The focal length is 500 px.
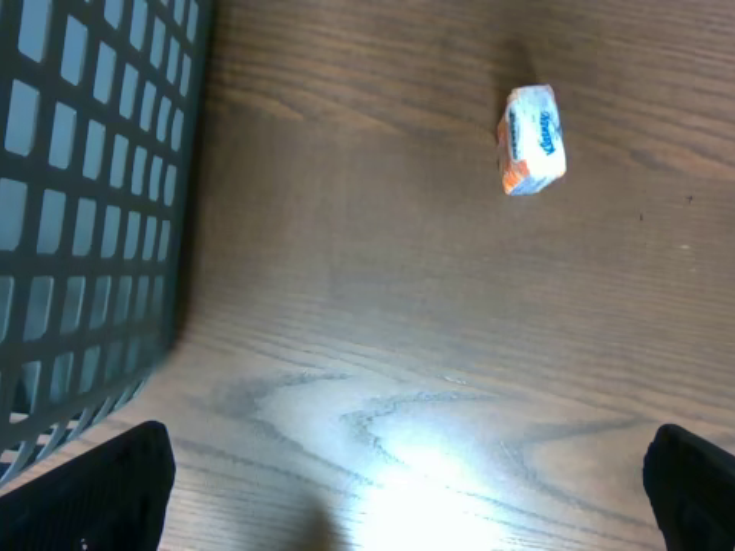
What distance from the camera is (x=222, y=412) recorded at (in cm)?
38.0

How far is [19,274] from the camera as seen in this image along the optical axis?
0.661 feet

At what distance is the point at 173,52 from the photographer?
12.23 inches

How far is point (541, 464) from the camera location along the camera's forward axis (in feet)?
1.154

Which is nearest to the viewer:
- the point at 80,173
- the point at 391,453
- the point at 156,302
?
the point at 80,173

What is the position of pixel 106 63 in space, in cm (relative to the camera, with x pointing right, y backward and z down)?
(-12.1, -24.0, -9.9)

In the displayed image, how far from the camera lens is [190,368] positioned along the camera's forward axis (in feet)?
1.258

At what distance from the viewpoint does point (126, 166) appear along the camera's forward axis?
0.271 m

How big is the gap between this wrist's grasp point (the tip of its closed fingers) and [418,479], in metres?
0.293

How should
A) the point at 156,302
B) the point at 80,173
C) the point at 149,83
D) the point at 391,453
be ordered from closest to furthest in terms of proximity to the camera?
the point at 80,173, the point at 149,83, the point at 156,302, the point at 391,453

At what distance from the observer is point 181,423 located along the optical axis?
38.3 centimetres

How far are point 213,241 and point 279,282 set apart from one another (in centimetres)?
5.9

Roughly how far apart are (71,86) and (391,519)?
330 mm

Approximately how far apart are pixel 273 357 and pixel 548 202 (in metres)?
0.233

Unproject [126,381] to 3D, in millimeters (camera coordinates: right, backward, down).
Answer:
(-145, -311, 65)

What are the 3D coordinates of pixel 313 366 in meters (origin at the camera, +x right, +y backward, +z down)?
(-0.040, -0.373, 0.067)

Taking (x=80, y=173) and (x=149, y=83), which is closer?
(x=80, y=173)

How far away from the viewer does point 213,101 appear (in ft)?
1.266

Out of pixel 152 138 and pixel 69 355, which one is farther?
pixel 152 138

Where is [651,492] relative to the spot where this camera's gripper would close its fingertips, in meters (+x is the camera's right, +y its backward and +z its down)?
(0.047, 0.005, 0.007)

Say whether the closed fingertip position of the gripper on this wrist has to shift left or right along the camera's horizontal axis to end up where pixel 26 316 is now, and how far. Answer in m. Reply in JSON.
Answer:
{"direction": "left", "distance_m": 0.143}

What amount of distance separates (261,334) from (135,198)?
13.6 centimetres

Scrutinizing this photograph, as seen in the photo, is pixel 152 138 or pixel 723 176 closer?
pixel 152 138

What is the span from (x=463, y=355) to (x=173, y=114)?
0.834 ft

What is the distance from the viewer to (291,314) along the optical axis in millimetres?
375

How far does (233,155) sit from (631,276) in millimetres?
308

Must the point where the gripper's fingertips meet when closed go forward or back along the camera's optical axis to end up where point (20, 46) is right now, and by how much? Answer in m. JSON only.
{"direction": "forward", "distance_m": 0.092}
